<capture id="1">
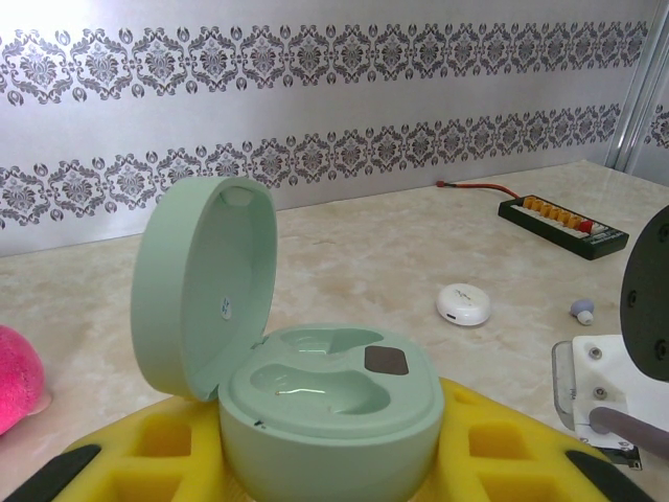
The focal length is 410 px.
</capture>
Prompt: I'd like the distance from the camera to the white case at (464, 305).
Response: About 370 mm.

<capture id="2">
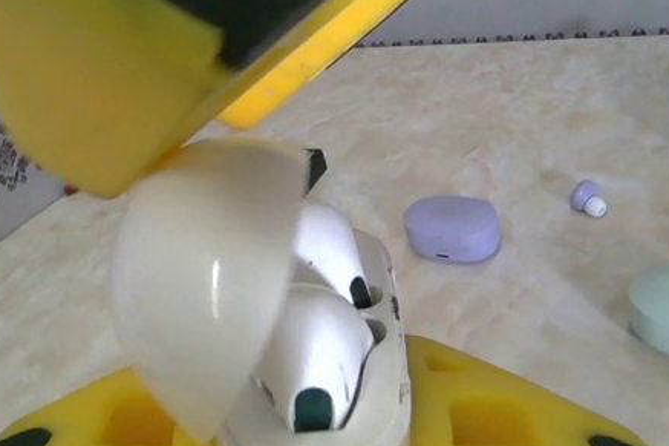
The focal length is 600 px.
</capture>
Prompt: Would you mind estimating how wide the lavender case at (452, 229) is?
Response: About 58 mm.

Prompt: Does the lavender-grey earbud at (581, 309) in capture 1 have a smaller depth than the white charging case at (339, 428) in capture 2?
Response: No.

